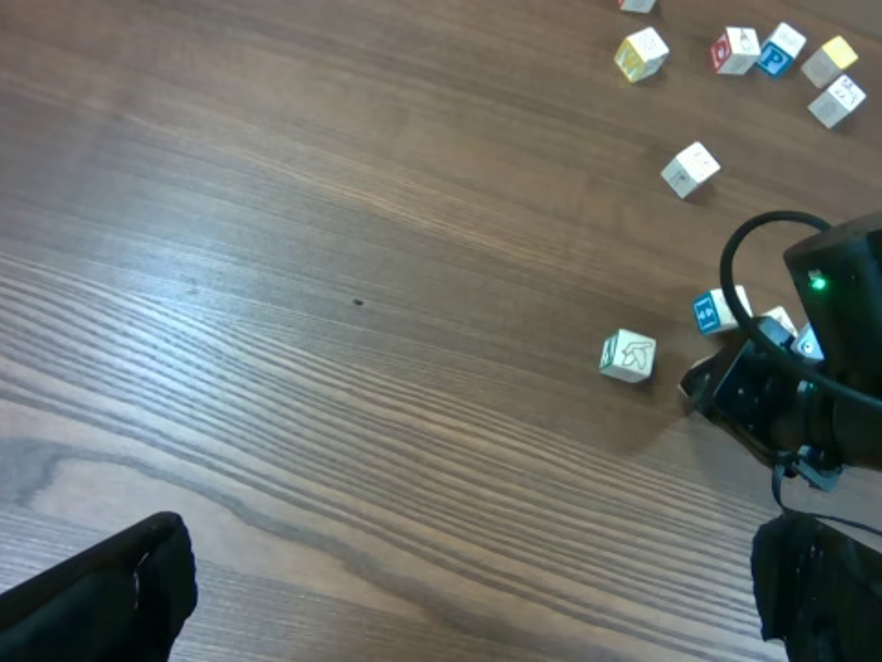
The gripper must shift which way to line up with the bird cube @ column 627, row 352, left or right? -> right
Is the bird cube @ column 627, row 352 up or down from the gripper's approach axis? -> down
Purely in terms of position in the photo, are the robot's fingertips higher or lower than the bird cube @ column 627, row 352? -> lower
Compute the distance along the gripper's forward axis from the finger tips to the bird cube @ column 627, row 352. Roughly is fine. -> 318 mm
